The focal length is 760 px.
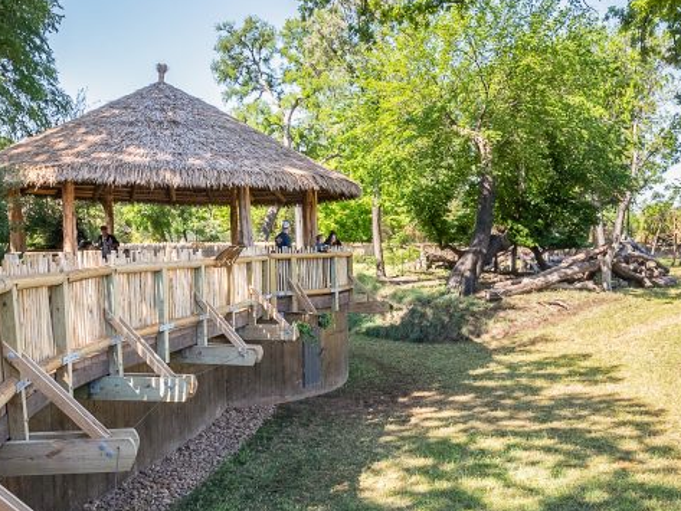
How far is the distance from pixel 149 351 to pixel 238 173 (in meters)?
8.62

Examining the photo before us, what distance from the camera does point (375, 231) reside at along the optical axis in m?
35.3

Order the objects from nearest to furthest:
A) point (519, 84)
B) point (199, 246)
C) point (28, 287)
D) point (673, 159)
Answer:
1. point (28, 287)
2. point (199, 246)
3. point (519, 84)
4. point (673, 159)

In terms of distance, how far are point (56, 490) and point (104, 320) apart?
2089 millimetres

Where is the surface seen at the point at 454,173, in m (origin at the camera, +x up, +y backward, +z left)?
(2.42, -23.72, -3.54)

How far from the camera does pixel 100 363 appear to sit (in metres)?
7.07

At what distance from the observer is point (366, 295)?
56.4ft

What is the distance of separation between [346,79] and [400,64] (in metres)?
13.6

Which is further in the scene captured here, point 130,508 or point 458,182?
point 458,182

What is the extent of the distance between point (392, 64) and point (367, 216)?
20.3m

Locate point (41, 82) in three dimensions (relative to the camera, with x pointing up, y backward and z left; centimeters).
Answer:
(515, -2433, 912)

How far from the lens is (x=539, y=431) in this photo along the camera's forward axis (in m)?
10.9

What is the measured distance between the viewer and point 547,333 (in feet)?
61.1

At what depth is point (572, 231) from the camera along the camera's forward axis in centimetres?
2610

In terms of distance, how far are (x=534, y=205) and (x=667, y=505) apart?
59.8ft

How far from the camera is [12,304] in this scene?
5.17 meters

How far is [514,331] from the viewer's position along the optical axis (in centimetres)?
1944

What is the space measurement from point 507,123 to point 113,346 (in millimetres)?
17574

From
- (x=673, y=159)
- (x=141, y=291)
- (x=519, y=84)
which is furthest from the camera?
(x=673, y=159)

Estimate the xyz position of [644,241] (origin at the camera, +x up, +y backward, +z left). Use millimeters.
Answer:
(685, -43690, -17596)

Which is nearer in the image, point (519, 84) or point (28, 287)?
point (28, 287)

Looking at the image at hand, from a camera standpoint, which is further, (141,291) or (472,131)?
(472,131)

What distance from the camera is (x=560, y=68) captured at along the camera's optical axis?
22500mm
